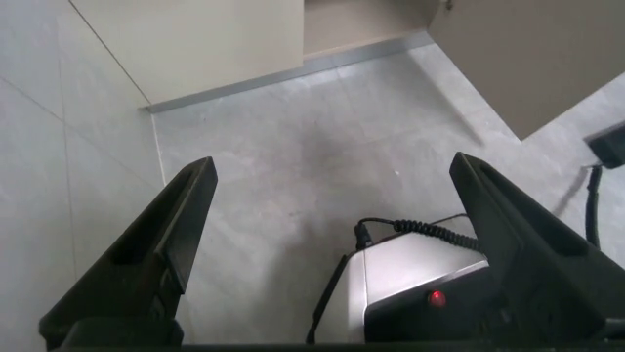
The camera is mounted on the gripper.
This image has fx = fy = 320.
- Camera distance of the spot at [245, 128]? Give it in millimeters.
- It's roughly 893 millimeters from the lens.
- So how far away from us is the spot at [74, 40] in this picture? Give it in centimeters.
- Looks like 55.2 centimeters.
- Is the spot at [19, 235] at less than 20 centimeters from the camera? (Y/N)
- N
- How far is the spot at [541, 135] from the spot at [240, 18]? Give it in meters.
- My estimate is 0.884 meters.
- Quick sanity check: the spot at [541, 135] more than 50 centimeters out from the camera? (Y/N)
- Y
